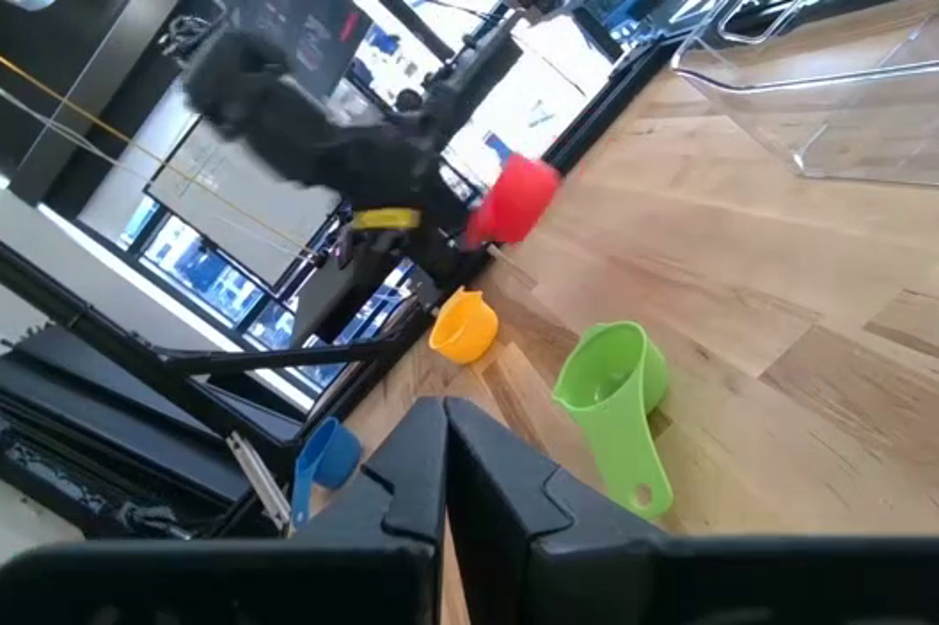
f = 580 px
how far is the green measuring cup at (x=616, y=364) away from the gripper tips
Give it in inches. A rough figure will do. 11 inches
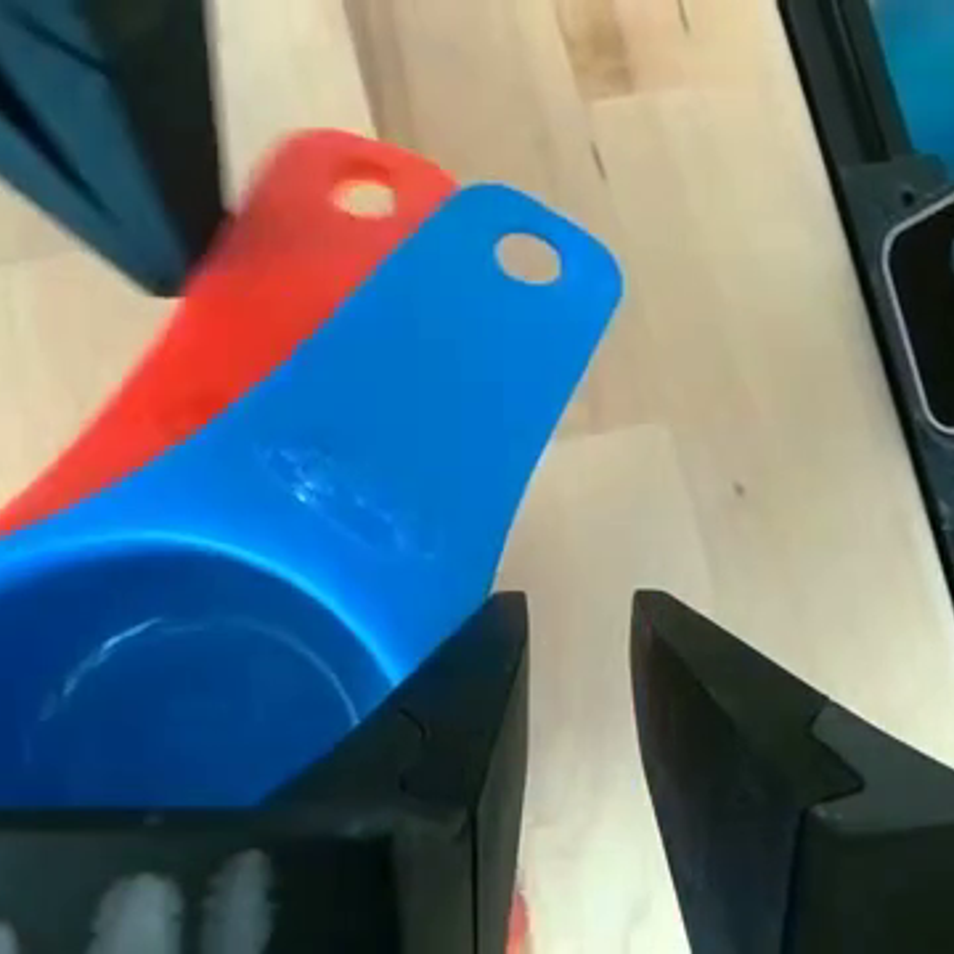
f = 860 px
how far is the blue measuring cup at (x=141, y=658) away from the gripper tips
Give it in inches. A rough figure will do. 3 inches
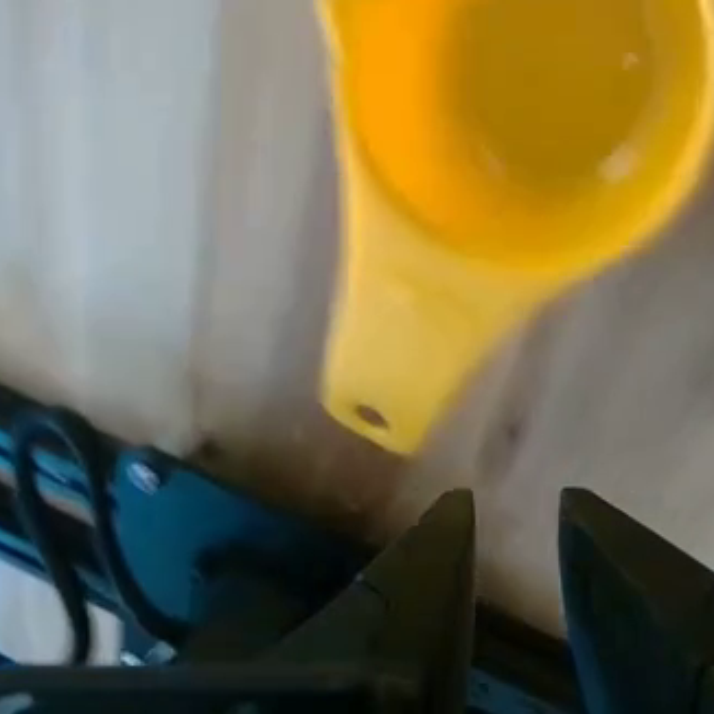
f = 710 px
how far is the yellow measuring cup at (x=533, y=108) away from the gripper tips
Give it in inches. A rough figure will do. 4 inches
